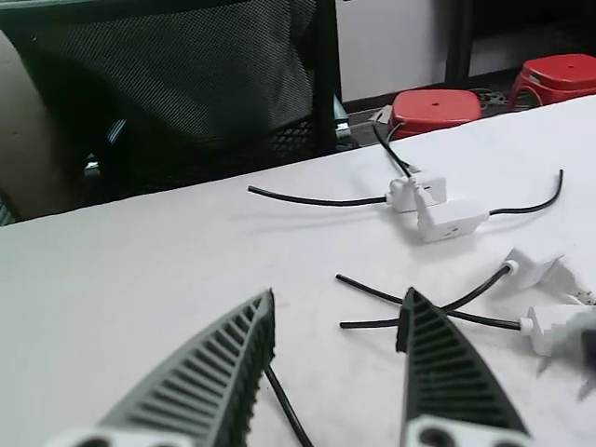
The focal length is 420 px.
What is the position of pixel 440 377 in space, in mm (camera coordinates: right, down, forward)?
(31, 34, 92)

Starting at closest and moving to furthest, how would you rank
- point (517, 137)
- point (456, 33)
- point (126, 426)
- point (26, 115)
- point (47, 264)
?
point (126, 426) → point (47, 264) → point (517, 137) → point (26, 115) → point (456, 33)

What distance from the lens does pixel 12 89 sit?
3.722 ft

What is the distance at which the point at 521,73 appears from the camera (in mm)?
1563

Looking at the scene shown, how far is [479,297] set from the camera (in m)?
0.302

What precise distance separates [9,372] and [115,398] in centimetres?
9.0

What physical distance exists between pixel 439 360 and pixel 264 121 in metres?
0.669

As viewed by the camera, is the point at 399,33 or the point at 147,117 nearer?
the point at 147,117

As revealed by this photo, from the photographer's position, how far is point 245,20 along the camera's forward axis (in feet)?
1.934

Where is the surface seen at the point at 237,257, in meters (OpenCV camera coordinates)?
(-0.053, 0.030, 0.369)

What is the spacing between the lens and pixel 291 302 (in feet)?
1.046

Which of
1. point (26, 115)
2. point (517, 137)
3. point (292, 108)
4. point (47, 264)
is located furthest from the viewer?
point (26, 115)

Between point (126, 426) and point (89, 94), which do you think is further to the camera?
point (89, 94)

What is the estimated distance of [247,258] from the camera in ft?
1.200

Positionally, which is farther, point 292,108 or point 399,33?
point 399,33

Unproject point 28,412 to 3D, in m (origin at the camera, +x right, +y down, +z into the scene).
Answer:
(-0.172, 0.121, 0.268)

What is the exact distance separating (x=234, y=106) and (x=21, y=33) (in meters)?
0.300

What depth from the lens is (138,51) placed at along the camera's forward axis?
1.938ft

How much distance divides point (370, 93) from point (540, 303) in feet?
7.085

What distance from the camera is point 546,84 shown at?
1.452 metres

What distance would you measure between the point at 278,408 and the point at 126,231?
10.06 inches

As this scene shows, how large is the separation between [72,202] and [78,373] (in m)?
1.140

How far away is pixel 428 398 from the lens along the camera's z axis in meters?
0.088
